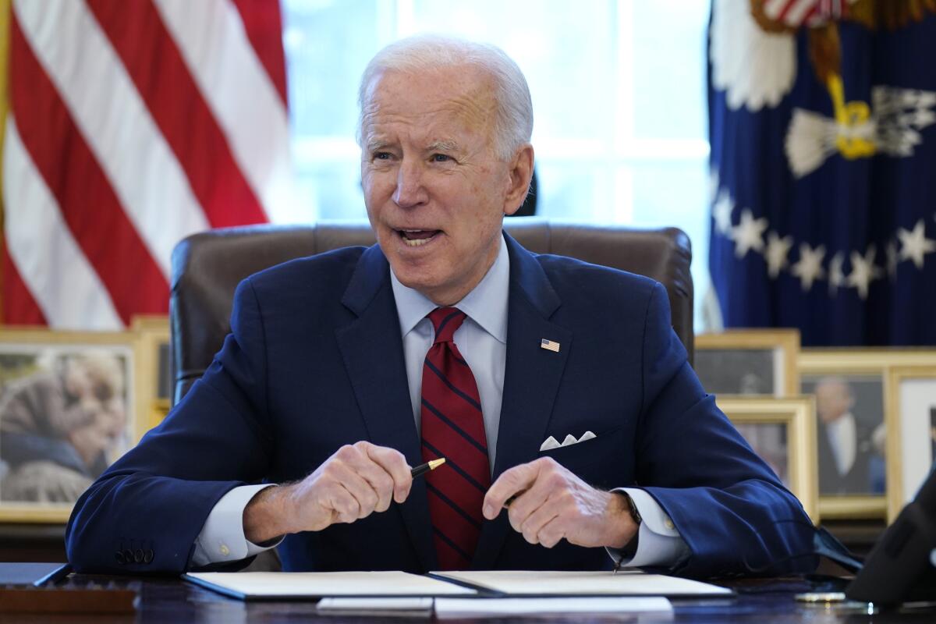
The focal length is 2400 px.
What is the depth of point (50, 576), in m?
2.97
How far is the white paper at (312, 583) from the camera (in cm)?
278.9
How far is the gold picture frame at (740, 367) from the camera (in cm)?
661.7
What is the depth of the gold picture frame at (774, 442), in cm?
633.2
